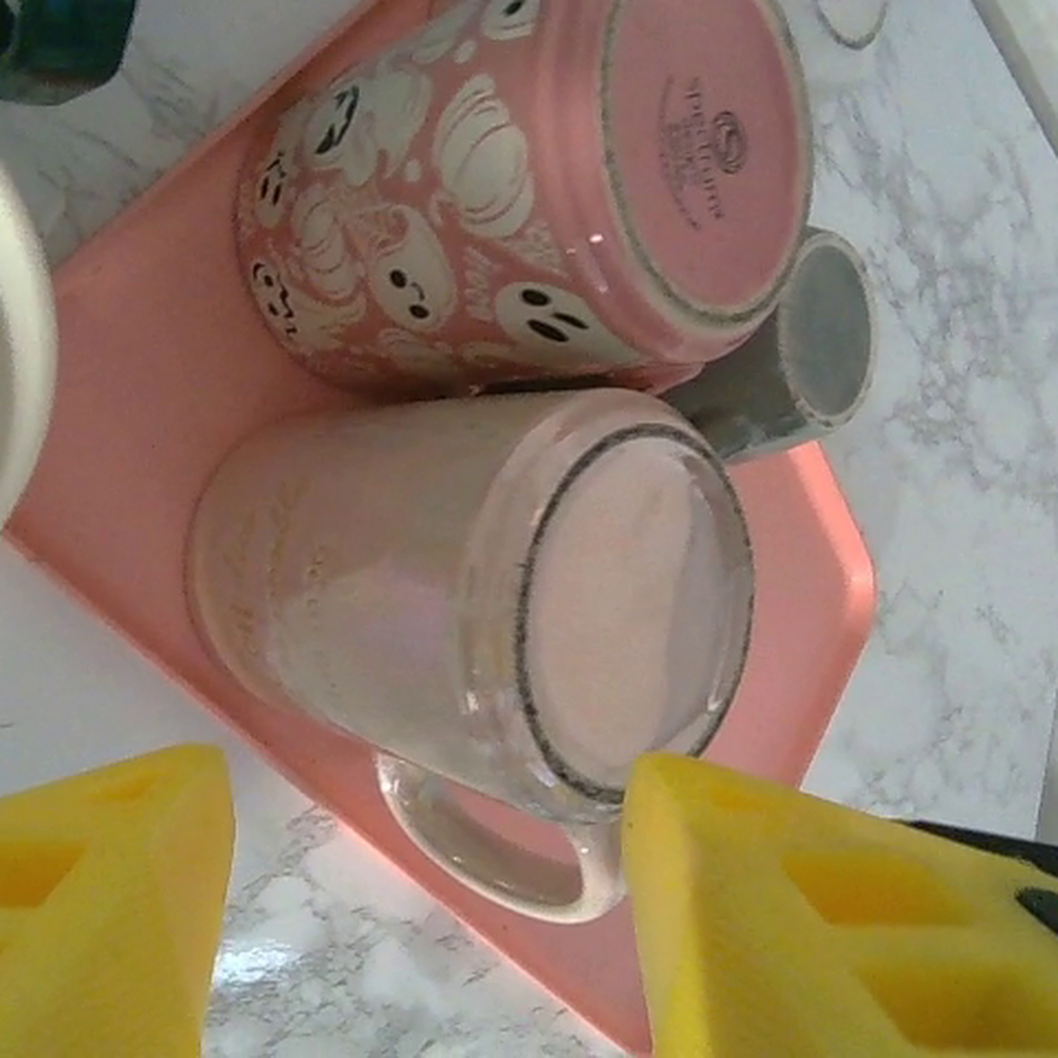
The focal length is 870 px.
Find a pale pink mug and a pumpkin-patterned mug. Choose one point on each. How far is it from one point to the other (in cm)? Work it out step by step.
Pale pink mug: at (360, 596), depth: about 16.9 cm
Pumpkin-patterned mug: at (470, 177), depth: about 16.1 cm
Offset across the image: about 8.2 cm
Depth offset = 16.9 - 16.1 = 0.8 cm
Total distance = sqrt(offset across the image^2 + depth offset^2) = sqrt(8.2^2 + 0.8^2) = 8.2 cm
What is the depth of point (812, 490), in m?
0.423
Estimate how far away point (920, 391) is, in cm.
50.4
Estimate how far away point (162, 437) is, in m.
0.221
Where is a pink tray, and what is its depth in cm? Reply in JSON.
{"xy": [139, 375], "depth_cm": 21.7}
